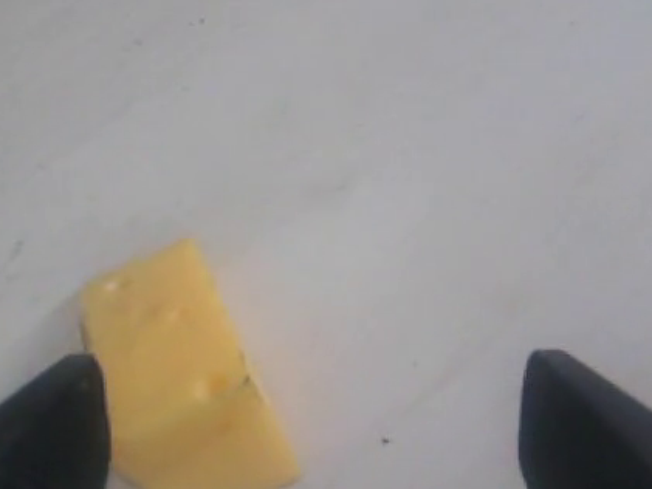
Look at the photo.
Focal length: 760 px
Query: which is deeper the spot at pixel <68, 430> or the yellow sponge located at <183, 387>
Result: The yellow sponge located at <183, 387>.
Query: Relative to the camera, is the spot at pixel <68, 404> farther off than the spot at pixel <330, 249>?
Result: Nope.
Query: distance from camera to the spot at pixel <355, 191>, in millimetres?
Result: 220 mm.
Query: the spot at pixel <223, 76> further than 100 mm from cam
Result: Yep.
